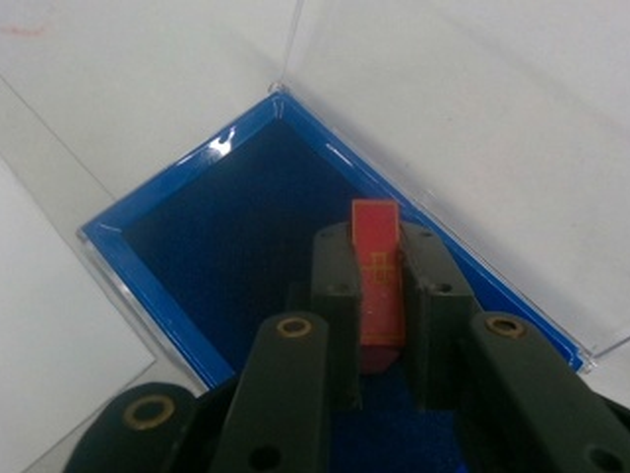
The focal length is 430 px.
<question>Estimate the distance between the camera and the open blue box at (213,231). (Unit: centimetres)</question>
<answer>14 cm.</answer>
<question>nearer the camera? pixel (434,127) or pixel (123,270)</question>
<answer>Pixel (123,270).</answer>
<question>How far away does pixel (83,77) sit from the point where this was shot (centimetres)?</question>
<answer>18 cm.</answer>
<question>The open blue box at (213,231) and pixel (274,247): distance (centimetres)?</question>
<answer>2 cm.</answer>
